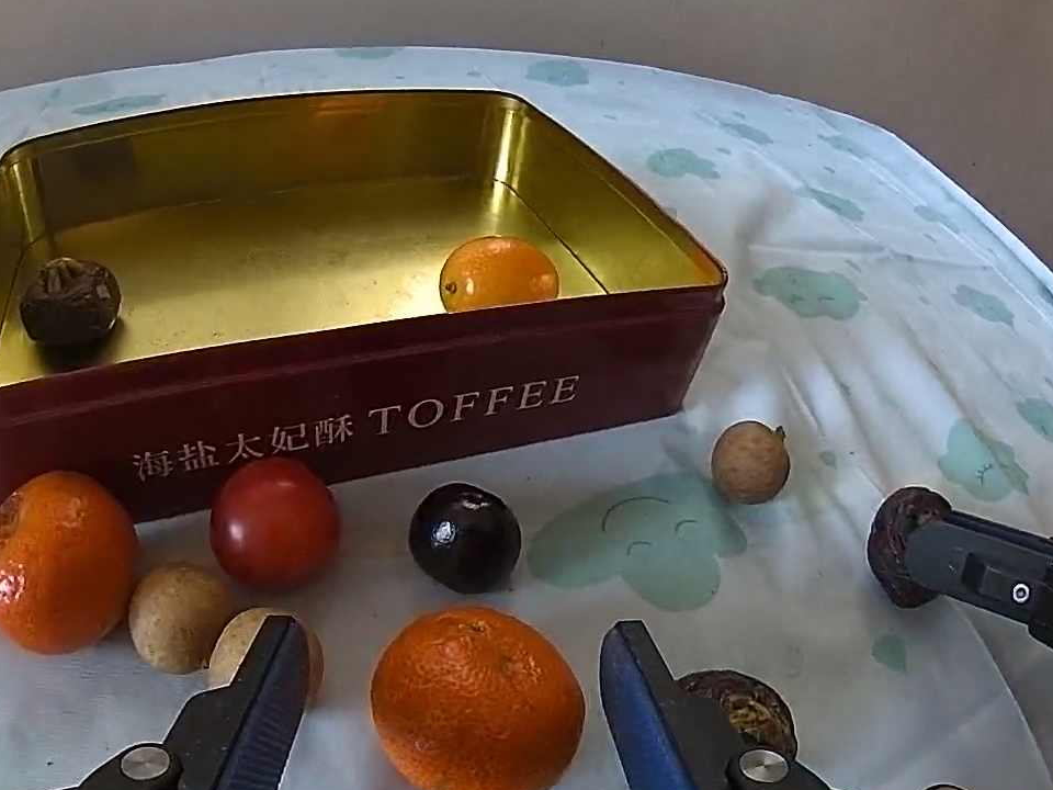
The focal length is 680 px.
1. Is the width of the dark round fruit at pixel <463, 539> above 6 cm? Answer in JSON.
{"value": false}
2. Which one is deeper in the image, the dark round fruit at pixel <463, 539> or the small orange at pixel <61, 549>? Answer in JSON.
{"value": "dark round fruit"}
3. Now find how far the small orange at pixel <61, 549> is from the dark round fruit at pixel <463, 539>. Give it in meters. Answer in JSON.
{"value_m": 0.091}
